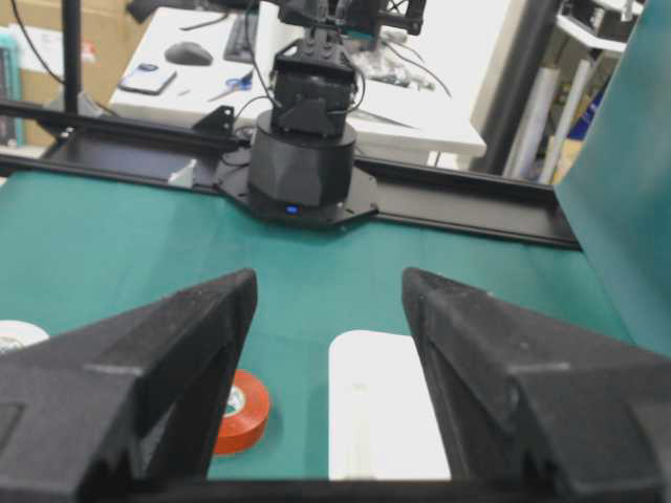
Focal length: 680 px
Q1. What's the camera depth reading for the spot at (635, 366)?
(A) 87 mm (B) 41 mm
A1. A

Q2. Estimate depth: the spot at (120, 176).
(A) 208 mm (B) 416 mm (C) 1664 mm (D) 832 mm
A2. D

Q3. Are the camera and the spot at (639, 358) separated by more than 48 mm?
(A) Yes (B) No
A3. A

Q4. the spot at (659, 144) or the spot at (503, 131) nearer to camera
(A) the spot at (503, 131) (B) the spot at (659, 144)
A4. B

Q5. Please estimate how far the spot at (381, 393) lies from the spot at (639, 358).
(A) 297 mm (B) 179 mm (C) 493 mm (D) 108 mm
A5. C

